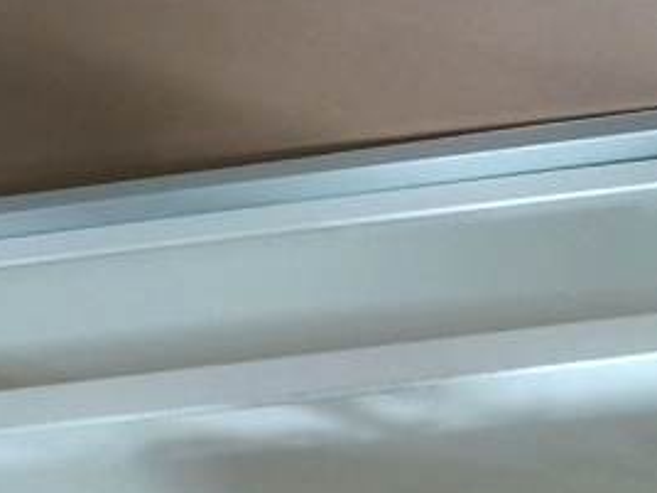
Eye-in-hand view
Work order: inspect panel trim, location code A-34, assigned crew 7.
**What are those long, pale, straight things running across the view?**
They look like pale rails or ledges with straight edges, though it's unclear what they belong to.

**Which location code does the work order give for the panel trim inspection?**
The work order gives the location code A-34.

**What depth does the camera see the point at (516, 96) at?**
25.3 centimetres.

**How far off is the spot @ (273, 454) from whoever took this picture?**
19.2 centimetres.

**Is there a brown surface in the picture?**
Yes, there is a plain brown surface in view.

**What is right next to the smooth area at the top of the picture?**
A silvery metallic-looking strip.

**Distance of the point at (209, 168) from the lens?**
26.1 centimetres.

